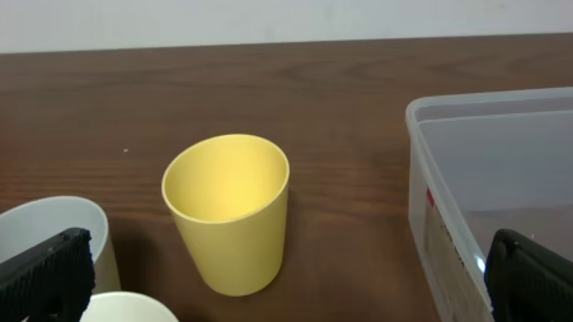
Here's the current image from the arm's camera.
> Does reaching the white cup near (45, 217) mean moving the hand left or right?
left
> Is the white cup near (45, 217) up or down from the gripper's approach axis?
down
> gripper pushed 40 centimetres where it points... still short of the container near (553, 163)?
No.
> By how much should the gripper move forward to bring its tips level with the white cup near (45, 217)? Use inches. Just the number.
4.9
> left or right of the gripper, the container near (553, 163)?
right
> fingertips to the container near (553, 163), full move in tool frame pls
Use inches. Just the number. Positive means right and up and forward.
[7.7, -3.9, 7.1]
